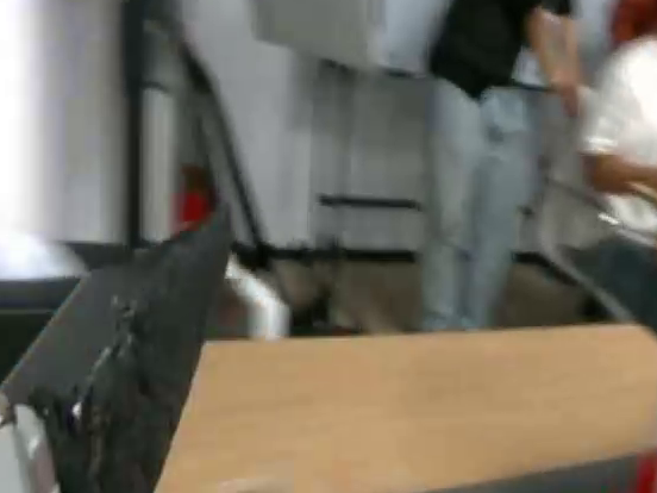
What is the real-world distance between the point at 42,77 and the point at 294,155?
2240mm

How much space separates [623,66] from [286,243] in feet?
5.742

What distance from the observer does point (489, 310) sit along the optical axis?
238.2 centimetres

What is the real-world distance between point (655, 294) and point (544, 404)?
1.329m

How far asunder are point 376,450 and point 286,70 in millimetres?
2364

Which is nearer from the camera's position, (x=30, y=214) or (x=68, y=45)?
(x=30, y=214)

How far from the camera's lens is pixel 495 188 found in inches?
87.18

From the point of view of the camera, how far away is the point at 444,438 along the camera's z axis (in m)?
0.611

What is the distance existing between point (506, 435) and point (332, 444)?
196mm

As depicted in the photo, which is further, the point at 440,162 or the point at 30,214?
the point at 440,162

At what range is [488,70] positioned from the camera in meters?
2.045

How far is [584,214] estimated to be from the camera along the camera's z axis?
2.021m

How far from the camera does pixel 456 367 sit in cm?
73.3

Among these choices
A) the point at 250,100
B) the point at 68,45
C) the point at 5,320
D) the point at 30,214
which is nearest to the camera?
the point at 5,320

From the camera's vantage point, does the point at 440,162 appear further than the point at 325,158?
No

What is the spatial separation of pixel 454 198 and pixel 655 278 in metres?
0.750

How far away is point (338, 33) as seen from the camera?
1692 millimetres

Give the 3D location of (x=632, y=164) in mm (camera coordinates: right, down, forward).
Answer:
(1013, -205, 1803)

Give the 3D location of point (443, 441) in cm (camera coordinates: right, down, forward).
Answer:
(12.4, 15.6, 60.7)

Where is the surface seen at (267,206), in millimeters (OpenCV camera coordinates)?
(-292, -153, 2971)

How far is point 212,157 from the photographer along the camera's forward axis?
2.734 m

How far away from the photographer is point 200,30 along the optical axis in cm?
266.0

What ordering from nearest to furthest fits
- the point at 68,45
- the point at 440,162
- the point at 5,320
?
the point at 5,320 < the point at 68,45 < the point at 440,162
